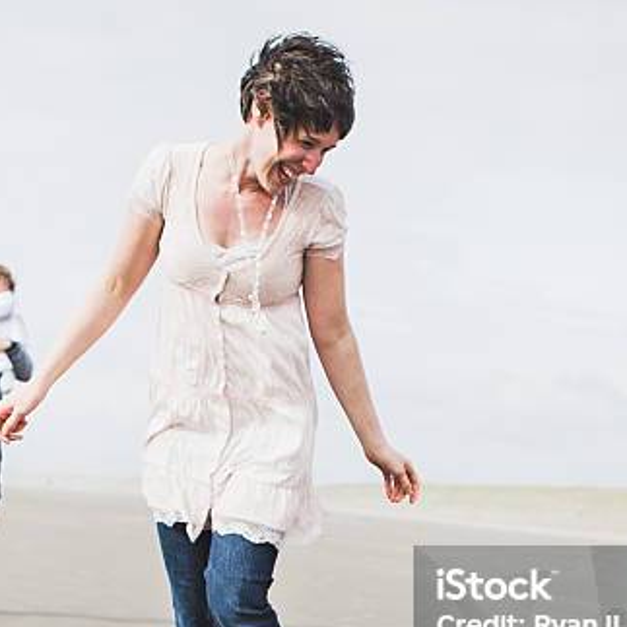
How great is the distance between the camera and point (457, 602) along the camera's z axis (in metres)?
11.7

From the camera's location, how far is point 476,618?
10624 mm

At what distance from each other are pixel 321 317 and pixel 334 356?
0.42 ft

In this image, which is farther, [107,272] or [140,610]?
[140,610]

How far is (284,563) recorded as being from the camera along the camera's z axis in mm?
12656

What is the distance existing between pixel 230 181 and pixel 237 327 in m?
0.39

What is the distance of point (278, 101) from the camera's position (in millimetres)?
4222

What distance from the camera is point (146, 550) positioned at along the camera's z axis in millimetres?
14007

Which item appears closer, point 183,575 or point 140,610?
point 183,575

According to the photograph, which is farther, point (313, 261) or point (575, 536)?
point (575, 536)

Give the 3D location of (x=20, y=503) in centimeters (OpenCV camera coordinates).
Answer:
(-321, 208, 1807)

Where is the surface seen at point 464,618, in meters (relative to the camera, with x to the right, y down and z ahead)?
(0.98, 1.97, 10.66)

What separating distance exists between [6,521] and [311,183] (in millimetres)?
11826

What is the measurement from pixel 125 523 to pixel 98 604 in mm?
6491

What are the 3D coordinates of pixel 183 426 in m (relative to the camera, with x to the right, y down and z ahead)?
(-0.36, 0.31, 4.60)

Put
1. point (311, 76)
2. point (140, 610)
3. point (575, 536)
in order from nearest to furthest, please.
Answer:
point (311, 76)
point (140, 610)
point (575, 536)

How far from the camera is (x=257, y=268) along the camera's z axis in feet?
14.5

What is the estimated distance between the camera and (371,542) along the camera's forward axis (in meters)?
15.1

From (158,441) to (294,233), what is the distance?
0.71 m

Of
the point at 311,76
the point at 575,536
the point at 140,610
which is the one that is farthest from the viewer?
the point at 575,536

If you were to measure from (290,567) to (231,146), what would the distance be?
832 centimetres

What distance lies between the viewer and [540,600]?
11237 millimetres

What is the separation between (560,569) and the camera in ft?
41.4
